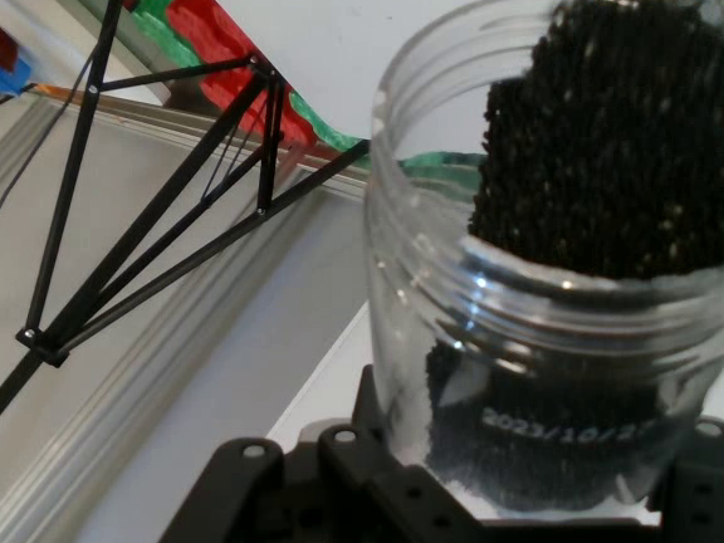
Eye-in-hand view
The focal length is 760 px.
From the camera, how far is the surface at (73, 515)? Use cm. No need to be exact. 107 cm.
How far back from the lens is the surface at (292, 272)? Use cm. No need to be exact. 110 cm.
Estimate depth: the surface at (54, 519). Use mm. 1088 mm.
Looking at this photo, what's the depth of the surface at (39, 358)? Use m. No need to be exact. 0.78 m.
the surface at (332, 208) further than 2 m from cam No.
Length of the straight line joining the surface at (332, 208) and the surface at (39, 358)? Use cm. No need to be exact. 50 cm.
